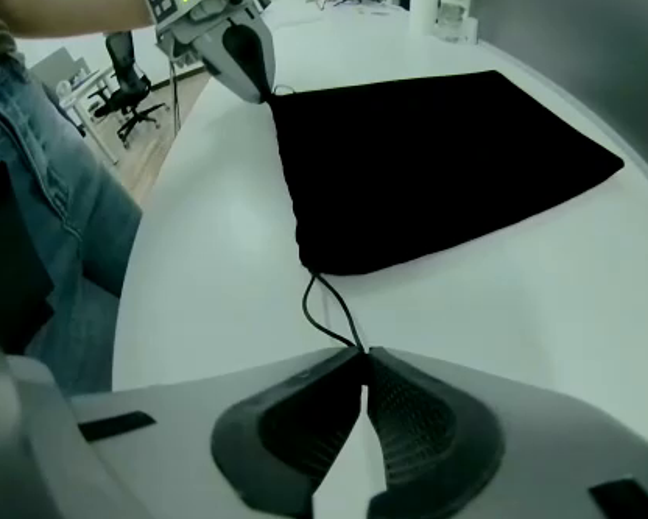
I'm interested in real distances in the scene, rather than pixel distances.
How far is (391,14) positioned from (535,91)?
0.652 metres

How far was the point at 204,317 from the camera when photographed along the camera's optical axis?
0.508ft

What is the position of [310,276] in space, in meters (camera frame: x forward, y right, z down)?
(0.154, -0.009, 0.011)

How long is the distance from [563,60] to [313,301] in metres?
0.489

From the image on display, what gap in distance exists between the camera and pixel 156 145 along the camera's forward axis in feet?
6.443

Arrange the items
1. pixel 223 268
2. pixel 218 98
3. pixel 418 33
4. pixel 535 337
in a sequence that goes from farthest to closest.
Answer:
pixel 418 33 → pixel 218 98 → pixel 223 268 → pixel 535 337

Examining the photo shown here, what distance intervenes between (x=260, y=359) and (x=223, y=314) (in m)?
0.040

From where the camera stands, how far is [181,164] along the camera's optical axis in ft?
0.803

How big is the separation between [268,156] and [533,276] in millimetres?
247

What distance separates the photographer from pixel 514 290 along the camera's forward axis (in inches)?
4.77

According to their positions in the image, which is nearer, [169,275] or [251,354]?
[251,354]

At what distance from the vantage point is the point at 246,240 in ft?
0.579

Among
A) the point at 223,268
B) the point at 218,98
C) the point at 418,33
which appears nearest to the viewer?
the point at 223,268

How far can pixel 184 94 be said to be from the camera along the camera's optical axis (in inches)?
101.95

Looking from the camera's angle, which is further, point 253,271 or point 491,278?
point 253,271

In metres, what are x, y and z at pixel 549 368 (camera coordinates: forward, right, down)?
(0.096, 0.129, 0.071)

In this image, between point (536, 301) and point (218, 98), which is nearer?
point (536, 301)

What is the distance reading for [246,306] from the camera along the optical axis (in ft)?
0.502

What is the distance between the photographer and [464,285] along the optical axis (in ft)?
0.429

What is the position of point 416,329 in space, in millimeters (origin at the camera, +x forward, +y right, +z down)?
(127, 52, 41)

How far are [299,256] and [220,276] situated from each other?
5.9cm

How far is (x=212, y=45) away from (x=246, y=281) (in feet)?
0.823

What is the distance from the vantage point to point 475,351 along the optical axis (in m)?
0.113
